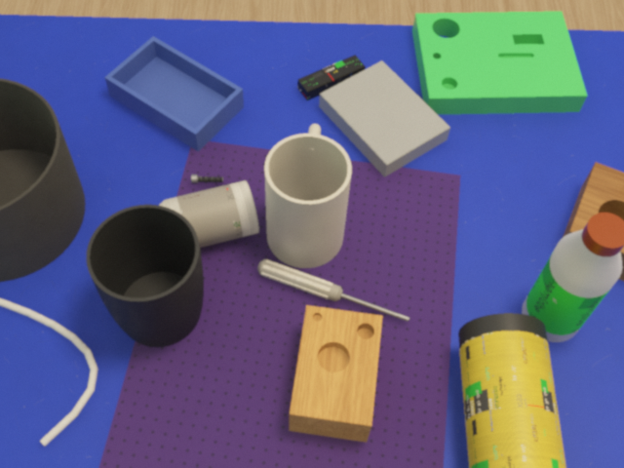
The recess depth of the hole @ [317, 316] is 0.4 centimeters.
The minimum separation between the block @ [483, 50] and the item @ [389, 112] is 0.5 centimeters.
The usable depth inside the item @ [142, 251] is 9.5 centimeters.
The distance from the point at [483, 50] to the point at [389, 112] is 13.1 centimeters.
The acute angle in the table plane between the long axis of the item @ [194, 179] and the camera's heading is 87 degrees.
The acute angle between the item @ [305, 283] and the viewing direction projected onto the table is 72 degrees.
